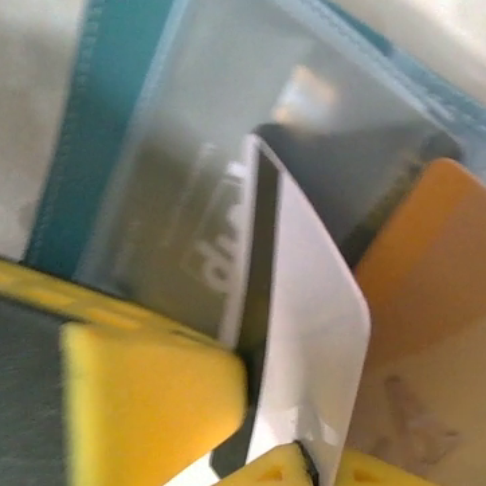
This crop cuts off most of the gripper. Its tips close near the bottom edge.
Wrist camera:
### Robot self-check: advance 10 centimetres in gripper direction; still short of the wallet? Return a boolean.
false

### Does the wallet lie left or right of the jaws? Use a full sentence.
The wallet is positioned to the gripper's left.

